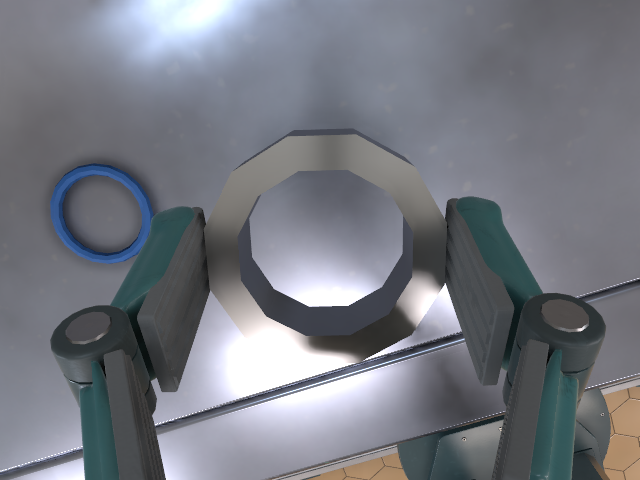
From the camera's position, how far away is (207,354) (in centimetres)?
29.1

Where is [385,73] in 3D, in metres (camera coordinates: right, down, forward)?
(0.032, -0.080, 0.245)

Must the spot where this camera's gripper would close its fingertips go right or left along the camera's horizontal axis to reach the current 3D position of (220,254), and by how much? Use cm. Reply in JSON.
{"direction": "left", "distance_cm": 2.8}

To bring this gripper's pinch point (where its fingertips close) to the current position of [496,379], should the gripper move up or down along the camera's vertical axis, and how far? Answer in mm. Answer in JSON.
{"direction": "down", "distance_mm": 26}

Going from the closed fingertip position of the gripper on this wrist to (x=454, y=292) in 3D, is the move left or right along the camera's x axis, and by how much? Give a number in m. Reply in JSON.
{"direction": "right", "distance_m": 0.034}

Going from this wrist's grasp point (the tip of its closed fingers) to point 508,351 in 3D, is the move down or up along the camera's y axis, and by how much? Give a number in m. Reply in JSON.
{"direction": "down", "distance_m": 0.020}

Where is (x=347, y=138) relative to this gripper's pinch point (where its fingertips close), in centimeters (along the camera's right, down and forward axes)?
(0.5, -3.1, -1.0)

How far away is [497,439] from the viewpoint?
1.029 m

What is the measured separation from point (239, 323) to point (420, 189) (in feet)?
0.201

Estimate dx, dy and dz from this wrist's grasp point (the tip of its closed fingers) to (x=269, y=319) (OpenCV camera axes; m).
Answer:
(-0.016, 0.017, 0.005)

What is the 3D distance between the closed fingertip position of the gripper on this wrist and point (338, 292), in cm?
14.4

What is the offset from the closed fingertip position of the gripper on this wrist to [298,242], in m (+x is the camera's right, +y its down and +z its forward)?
(-0.013, -0.004, 0.134)

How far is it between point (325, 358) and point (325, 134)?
0.062 m

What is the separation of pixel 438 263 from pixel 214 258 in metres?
0.060

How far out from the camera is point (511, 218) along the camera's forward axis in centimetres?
26.4

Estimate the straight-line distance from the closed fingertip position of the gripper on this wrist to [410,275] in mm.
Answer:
24

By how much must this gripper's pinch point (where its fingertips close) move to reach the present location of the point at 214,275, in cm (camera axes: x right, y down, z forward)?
(-3.0, 0.4, 0.1)

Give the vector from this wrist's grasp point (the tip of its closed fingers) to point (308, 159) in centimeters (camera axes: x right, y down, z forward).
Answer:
(-0.4, -2.6, -0.8)

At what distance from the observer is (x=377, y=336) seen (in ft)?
0.465

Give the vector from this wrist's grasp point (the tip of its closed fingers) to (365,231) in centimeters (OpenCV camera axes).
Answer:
(2.2, -1.0, 13.2)
